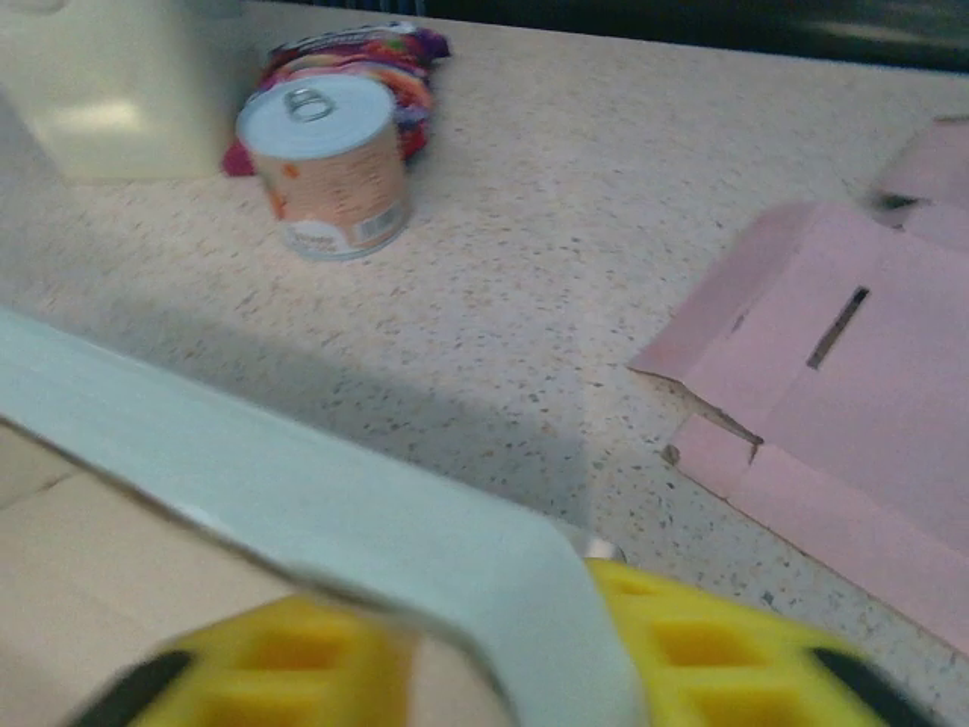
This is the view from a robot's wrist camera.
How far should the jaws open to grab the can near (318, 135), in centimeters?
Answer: 6.8 centimeters
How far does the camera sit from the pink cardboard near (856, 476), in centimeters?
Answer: 20.9 centimeters
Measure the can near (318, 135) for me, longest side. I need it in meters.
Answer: 0.097 meters
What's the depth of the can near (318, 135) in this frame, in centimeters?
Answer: 27.7 centimeters
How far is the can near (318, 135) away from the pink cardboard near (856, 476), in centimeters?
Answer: 26.6 centimeters
